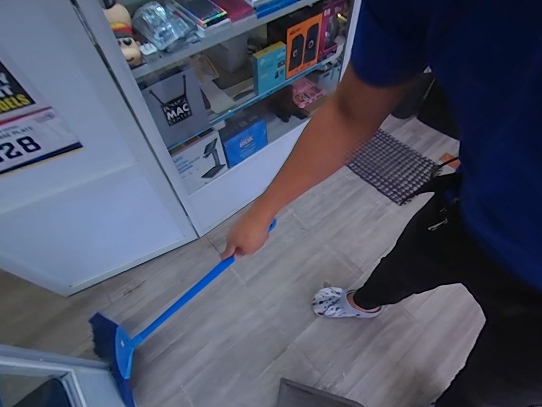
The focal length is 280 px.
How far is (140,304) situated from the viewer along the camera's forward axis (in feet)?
3.81

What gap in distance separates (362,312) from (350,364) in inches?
7.47

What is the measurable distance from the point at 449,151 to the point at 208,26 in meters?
1.42

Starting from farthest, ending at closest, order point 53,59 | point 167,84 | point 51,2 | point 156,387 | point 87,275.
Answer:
point 87,275, point 156,387, point 167,84, point 53,59, point 51,2

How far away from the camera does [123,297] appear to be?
1165 millimetres

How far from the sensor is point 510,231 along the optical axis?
0.963 ft

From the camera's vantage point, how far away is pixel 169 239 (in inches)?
48.25

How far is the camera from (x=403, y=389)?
100.1cm

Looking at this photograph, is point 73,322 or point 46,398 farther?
point 73,322

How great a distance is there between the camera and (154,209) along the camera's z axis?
1069mm

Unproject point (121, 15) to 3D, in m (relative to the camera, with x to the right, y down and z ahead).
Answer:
(-0.331, -0.414, 0.625)

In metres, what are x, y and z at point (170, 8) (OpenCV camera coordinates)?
(-0.252, -0.489, 0.712)

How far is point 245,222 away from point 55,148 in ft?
1.76

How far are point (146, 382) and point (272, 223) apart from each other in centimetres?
84.7

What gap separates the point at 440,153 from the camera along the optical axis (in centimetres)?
158.2

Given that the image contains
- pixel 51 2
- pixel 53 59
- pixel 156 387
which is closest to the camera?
pixel 51 2

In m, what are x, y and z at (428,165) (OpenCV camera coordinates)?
(0.854, -0.208, 1.541)

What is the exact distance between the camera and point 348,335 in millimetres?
1102

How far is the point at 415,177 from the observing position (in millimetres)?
1502

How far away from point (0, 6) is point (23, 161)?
1.156 feet

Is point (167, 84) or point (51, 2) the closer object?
point (51, 2)

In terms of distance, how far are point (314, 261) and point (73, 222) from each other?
926mm

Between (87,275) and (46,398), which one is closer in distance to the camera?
(46,398)
